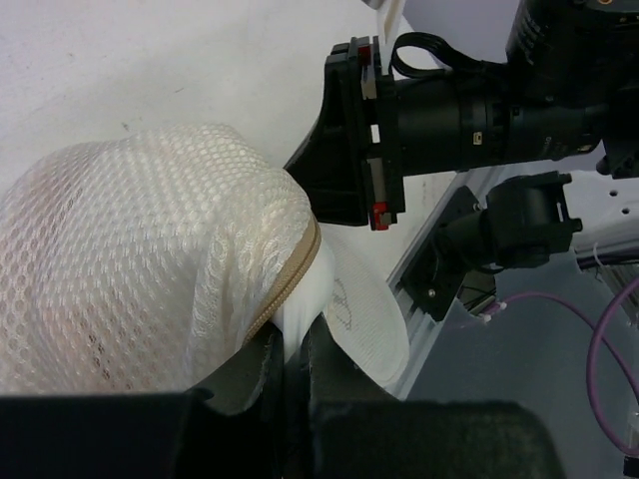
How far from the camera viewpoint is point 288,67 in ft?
1.38

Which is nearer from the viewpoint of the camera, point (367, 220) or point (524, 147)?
point (524, 147)

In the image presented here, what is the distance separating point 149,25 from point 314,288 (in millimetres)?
338

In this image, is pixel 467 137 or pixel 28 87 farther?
pixel 28 87

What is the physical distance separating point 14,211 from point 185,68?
0.23 metres

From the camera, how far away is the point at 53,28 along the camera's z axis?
0.29m

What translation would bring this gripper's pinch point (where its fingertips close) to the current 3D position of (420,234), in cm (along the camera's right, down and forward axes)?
(12.3, -3.5, 32.2)

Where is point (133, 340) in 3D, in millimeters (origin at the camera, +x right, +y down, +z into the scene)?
(-73, 37, 146)

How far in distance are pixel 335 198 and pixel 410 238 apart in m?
0.23

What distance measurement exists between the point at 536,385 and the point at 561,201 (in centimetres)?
29.7

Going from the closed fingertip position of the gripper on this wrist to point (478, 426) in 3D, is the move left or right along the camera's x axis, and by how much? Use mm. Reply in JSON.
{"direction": "right", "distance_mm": 21}

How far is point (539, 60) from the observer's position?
163 millimetres

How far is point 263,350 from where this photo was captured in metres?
0.10

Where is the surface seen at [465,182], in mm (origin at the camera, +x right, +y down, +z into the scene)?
(198, -86, 549)

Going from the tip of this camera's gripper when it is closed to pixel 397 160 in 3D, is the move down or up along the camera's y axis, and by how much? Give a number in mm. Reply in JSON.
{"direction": "up", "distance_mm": 68}

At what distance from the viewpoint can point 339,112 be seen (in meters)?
0.21

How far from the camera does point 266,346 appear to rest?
98mm

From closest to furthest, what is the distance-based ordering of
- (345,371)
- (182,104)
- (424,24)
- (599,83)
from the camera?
(345,371) → (599,83) → (182,104) → (424,24)

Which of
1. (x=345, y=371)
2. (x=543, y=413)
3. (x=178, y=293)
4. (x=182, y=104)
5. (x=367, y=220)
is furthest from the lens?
(x=543, y=413)

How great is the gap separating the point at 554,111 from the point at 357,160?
0.337 ft

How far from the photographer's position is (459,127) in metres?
0.20

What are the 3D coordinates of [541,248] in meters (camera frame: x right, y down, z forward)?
(0.205, 0.006, 0.368)

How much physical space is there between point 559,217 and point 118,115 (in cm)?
39.3

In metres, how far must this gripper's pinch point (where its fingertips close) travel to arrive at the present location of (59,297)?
0.10

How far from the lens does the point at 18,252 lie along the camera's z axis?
16.1 centimetres

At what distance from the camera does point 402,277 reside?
0.43 metres

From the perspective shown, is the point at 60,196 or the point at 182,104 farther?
the point at 182,104
